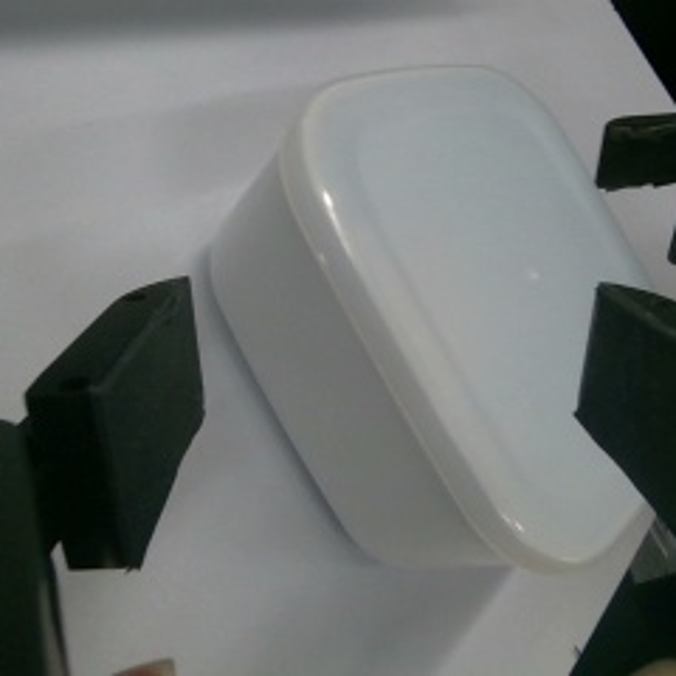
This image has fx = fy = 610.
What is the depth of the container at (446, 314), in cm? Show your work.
Real size ≈ 12.0 cm
Edge pixels: (321, 93), (585, 568)
Apparent size = √((585 - 321)² + (568 - 93)²) = 543 px
Depth = focal length × real size / apparent size = 610 × 12.0 / 543 = 13.5 cm
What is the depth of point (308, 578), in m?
0.164
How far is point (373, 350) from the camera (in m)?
0.130
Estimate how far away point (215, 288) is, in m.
0.172
